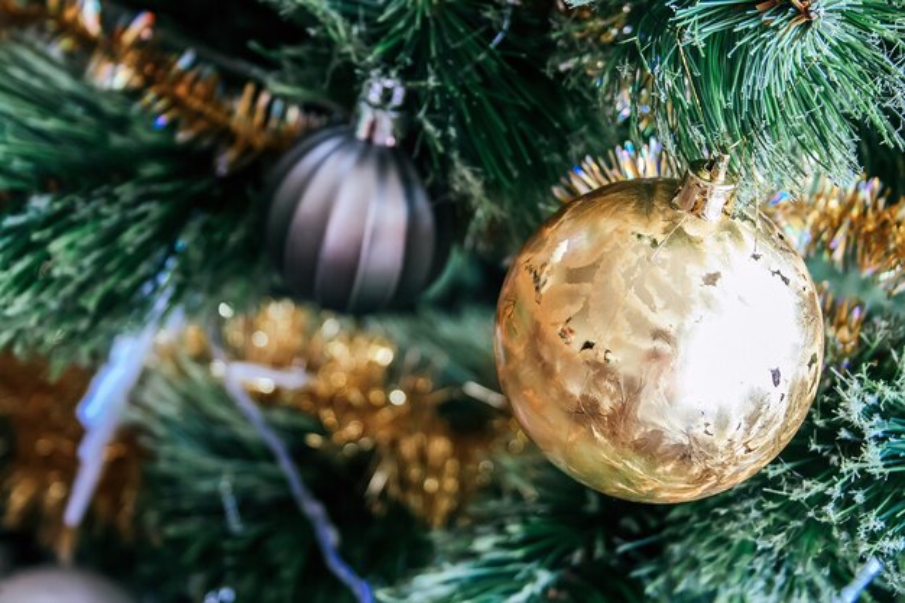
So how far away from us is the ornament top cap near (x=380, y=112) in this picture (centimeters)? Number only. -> 40.1
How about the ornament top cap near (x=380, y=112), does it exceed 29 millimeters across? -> No
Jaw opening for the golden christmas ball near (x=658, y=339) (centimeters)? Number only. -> 8.3
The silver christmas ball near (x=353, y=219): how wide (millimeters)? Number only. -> 58
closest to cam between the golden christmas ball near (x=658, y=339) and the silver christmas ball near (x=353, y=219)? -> golden christmas ball
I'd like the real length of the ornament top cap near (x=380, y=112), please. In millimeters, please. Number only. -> 21
